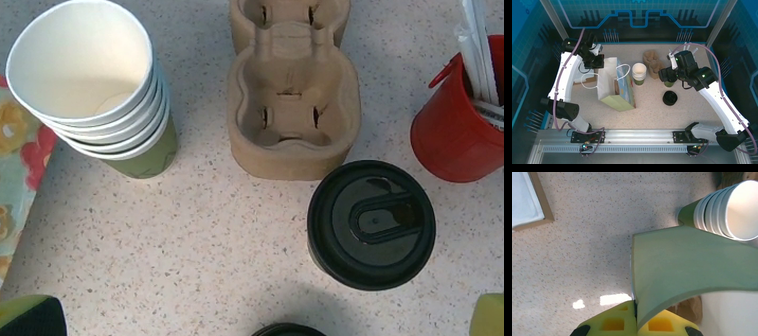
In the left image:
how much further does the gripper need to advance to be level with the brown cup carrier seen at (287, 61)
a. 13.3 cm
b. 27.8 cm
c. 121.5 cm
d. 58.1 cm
b. 27.8 cm
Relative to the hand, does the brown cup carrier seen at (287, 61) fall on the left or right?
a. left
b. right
b. right
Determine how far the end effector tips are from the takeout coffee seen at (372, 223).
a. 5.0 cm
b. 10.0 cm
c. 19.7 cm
c. 19.7 cm
